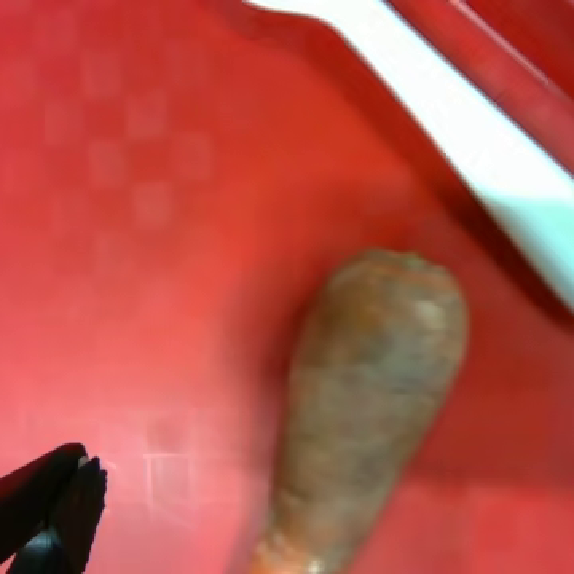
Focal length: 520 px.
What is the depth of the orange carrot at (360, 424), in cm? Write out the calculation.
True span ≈ 2.8 cm
Opposite edges: (288, 393), (416, 449)
Apparent span = sqrt((416 - 288)^2 + (449 - 393)^2) = 140 px
Depth = focal length * true span / apparent span = 520 * 2.8 / 140 = 10.4 cm
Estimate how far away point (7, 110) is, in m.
0.14
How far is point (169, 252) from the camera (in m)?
0.14
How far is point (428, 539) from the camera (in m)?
0.14
